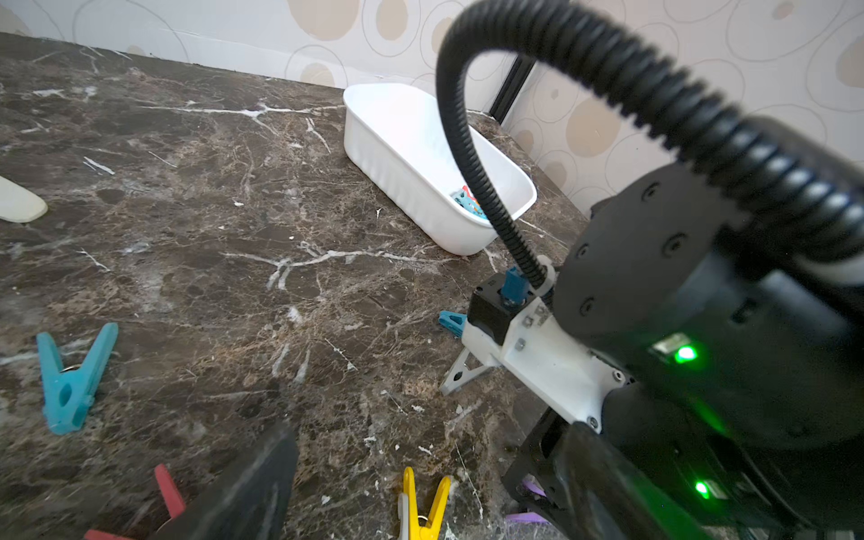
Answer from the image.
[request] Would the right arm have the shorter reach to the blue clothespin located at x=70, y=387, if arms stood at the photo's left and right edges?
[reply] no
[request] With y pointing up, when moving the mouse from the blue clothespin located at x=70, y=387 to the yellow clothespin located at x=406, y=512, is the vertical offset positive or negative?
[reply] negative
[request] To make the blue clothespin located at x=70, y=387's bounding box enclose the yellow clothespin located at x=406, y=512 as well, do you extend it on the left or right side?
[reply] right
